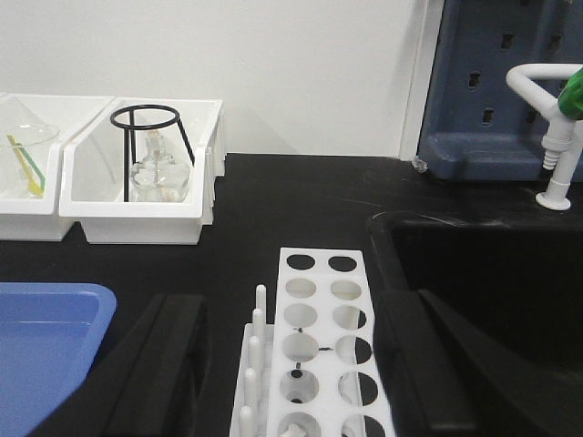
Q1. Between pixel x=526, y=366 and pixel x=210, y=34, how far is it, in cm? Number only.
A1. 68.4

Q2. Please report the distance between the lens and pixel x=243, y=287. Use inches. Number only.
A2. 19.0

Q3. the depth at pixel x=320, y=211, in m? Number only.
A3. 0.618

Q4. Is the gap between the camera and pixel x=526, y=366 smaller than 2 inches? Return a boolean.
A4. False

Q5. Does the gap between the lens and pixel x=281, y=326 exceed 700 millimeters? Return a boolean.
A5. False

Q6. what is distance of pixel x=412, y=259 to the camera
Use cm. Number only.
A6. 61.7

